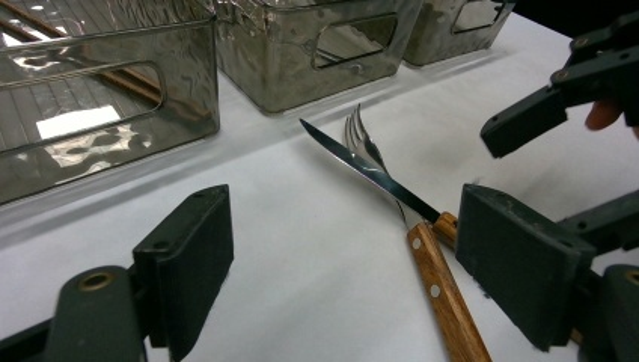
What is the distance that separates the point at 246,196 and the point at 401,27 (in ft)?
0.623

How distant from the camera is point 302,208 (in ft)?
0.621

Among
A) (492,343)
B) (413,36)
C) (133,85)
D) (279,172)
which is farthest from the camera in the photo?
(413,36)

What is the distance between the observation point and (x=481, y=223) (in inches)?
3.43

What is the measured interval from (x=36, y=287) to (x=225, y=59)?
0.610ft

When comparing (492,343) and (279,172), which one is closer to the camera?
(492,343)

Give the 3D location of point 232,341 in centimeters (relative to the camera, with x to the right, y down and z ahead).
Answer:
(-3.6, 6.7, 13.6)

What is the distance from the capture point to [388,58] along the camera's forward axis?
0.284m

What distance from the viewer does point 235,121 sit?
0.232 metres

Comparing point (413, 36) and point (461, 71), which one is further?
point (461, 71)

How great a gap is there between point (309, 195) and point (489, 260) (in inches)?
4.85

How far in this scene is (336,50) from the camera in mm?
313

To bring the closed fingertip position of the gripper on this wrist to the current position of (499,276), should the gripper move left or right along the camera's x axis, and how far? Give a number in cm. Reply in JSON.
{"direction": "right", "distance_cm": 3.6}

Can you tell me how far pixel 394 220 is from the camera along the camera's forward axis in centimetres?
19.4

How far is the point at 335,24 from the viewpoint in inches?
8.53

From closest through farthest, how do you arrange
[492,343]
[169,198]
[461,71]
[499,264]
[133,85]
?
[499,264] → [492,343] → [169,198] → [133,85] → [461,71]

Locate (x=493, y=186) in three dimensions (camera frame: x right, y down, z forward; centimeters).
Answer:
(12.2, 0.3, 22.8)

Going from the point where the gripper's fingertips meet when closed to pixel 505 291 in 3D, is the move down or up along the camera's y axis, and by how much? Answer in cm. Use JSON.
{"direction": "down", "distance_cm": 2.0}

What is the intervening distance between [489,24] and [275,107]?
27.2cm

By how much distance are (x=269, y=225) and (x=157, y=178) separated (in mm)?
71

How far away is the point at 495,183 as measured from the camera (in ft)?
0.756

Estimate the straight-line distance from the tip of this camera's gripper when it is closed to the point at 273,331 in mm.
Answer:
71

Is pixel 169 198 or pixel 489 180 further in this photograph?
pixel 489 180

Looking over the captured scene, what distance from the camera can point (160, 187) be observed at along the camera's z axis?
0.603ft

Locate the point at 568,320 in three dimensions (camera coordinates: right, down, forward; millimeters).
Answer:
(52, 29, 68)

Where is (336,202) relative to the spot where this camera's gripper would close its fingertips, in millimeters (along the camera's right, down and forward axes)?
(1, 5, 83)

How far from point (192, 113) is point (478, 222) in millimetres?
168
